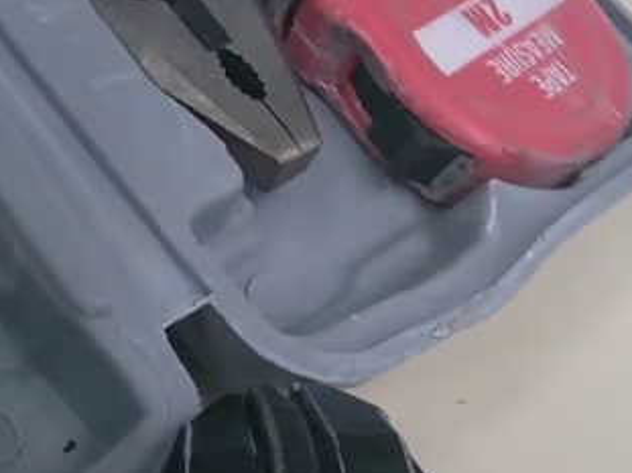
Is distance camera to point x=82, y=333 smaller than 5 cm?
No.

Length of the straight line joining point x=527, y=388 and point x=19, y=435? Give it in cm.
8.5 cm.

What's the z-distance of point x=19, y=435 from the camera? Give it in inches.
3.7 in.

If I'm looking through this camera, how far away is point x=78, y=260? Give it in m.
0.094 m.

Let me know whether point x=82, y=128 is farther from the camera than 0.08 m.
Yes.

